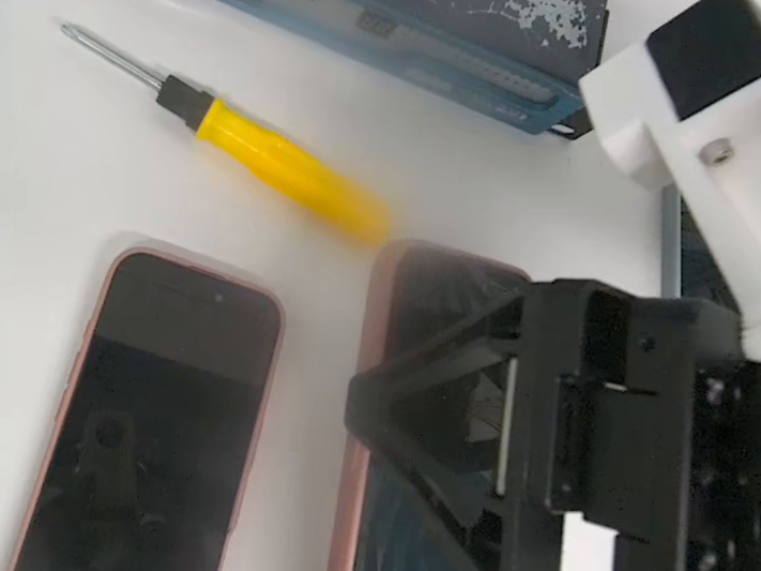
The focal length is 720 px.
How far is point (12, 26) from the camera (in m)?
0.305
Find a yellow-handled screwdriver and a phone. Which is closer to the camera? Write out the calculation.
Yellow-handled screwdriver: pixel (276, 160), depth: about 30.1 cm
Phone: pixel (133, 512), depth: about 26.1 cm
Depths: 26.1 < 30.1
Closer: phone
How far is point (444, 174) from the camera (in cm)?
34.0
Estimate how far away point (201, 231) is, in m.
0.304
